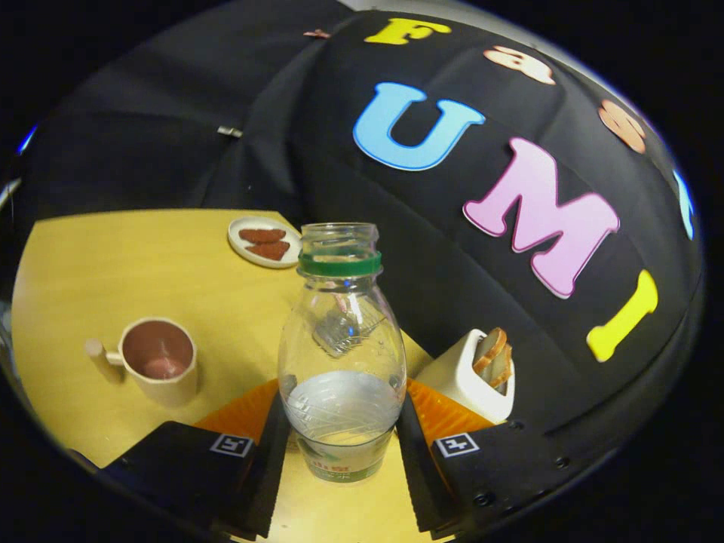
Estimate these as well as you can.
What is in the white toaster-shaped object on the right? Slices of bread
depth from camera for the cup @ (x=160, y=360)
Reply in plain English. The cup @ (x=160, y=360) sits 20.0 cm from the camera.
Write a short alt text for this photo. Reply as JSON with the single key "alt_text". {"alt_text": "A gripper holds an object over a yellow table with a few items on it, in front of dark fabric decorated with colourful letters."}
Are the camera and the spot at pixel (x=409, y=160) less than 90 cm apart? Yep
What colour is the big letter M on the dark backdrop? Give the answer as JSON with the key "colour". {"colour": "pink"}
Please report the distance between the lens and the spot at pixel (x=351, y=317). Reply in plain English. As far as I can tell, the spot at pixel (x=351, y=317) is 9.1 cm from the camera.
